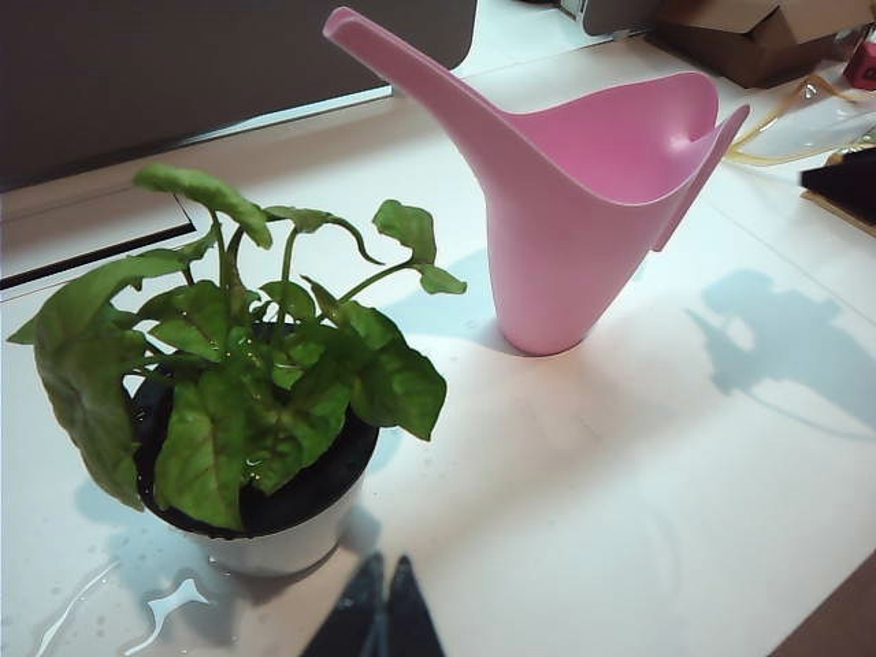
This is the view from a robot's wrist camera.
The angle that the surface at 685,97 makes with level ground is 61 deg.
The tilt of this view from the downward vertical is 41 deg.
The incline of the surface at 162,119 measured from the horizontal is 88 deg.
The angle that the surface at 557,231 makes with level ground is 81 deg.
